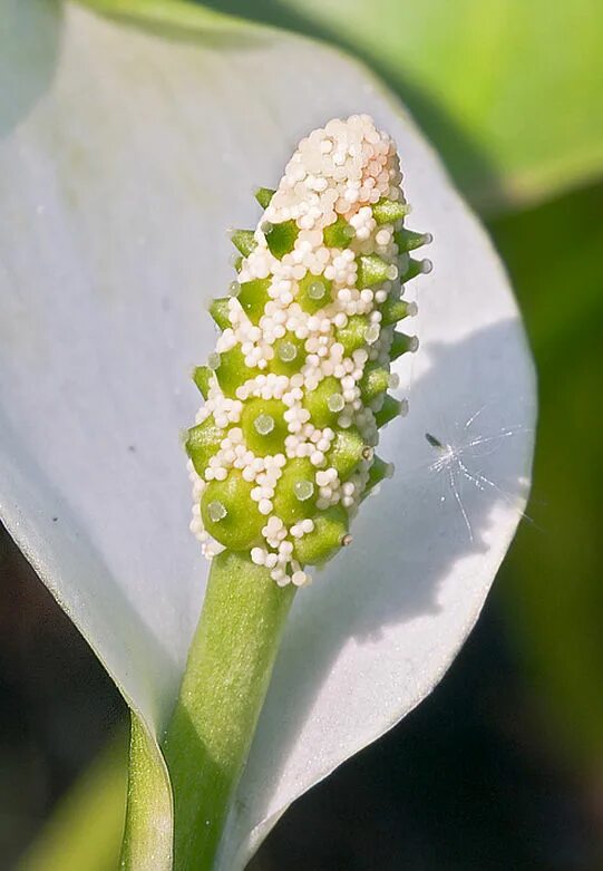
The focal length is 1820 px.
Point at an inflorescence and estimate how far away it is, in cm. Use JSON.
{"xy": [307, 356], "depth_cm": 8.5}
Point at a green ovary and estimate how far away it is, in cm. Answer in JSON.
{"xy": [231, 512], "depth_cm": 8.6}
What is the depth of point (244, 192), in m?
0.11
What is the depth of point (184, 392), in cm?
10.1
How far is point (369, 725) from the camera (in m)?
0.09
